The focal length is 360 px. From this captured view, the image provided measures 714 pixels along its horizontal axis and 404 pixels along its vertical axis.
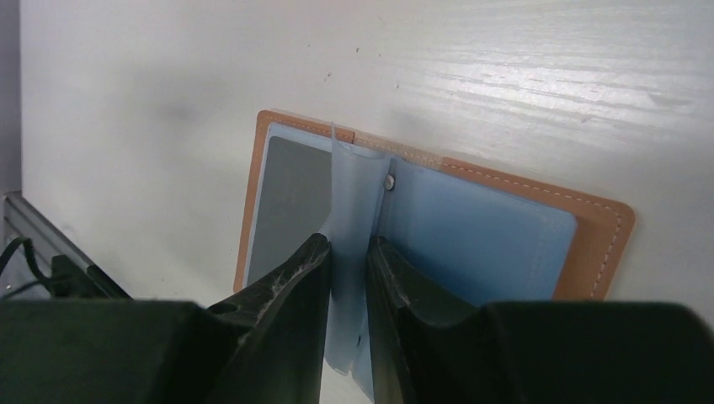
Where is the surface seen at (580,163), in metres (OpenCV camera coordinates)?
(0.070, -0.011, 0.112)

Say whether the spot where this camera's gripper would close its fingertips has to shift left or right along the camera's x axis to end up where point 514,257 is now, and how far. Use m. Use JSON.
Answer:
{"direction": "right", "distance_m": 0.055}

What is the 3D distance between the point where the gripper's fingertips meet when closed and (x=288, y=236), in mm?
44

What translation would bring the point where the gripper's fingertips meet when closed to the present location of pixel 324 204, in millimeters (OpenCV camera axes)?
(-11, -17, 13)

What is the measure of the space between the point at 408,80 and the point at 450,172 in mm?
40

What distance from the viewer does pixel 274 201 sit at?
0.186 m

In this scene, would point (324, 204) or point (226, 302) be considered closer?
point (226, 302)

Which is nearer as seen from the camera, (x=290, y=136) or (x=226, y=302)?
(x=226, y=302)

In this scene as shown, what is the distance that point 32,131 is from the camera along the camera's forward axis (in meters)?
0.415

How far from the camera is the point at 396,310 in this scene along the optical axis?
7.8 centimetres

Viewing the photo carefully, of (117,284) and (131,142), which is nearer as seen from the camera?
(131,142)

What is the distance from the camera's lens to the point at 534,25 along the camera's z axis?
11.6 cm

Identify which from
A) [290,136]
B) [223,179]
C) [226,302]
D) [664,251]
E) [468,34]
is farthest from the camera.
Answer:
[223,179]

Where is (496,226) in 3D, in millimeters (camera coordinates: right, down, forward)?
(47, 9, 120)

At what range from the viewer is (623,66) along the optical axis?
104 mm

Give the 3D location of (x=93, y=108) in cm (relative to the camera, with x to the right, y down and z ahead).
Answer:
(-22.9, -8.1, 31.5)

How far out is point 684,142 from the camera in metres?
0.098

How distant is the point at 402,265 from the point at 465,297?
0.125 ft

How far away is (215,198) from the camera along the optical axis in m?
0.221

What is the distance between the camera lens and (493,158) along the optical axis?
127 mm

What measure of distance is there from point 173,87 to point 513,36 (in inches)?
8.30

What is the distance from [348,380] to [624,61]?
0.540 ft

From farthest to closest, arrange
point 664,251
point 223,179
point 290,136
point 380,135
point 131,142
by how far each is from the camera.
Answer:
1. point 131,142
2. point 223,179
3. point 290,136
4. point 380,135
5. point 664,251

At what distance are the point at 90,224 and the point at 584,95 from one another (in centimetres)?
39.5

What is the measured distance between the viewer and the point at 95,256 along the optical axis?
0.337 meters

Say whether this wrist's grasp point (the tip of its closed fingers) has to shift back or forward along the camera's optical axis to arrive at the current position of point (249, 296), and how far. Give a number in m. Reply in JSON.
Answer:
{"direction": "back", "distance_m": 0.067}

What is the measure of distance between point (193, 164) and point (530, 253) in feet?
0.662
